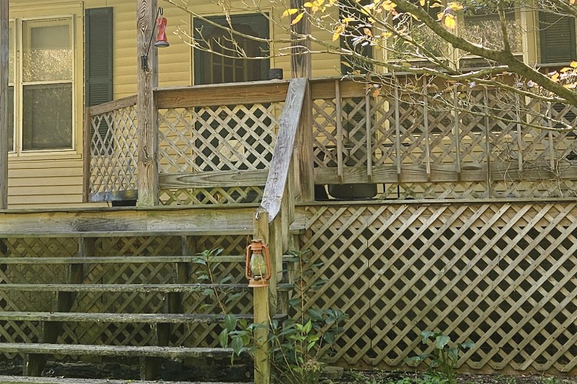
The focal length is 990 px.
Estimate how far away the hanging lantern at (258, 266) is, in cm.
688.3
